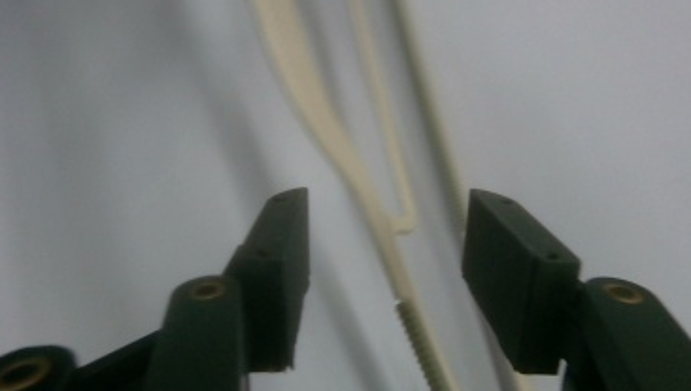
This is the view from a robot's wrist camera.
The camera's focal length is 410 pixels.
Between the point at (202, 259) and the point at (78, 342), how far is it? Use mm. I get 61 millimeters.
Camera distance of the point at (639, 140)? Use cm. Depth: 22.4 centimeters.
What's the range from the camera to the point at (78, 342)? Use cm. 17.8 centimeters from the camera.
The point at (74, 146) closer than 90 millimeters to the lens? no
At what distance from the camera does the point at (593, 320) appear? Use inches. About 2.5 inches.
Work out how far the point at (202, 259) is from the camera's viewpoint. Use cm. Depth: 19.1 centimeters.
